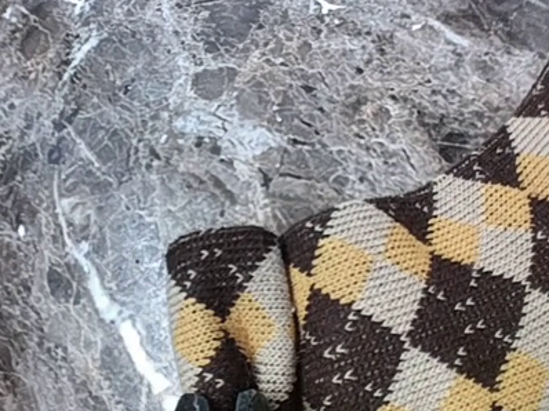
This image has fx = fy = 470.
Operator: Looking at this photo, what's the depth of the surface at [206, 173]? Give it in centimetres. Use a full sentence.
Robot: The surface at [206, 173] has a depth from the camera of 14.3 centimetres.
Operator: Report the depth value at the surface at [316, 160]. Give it in centimetres. Use a full sentence.
Robot: The distance between the lens and the surface at [316, 160] is 13.3 centimetres.
Operator: Report the depth value at the surface at [501, 186]. Give it in centimetres. Use a full sentence.
Robot: The surface at [501, 186] has a depth from the camera of 10.7 centimetres.
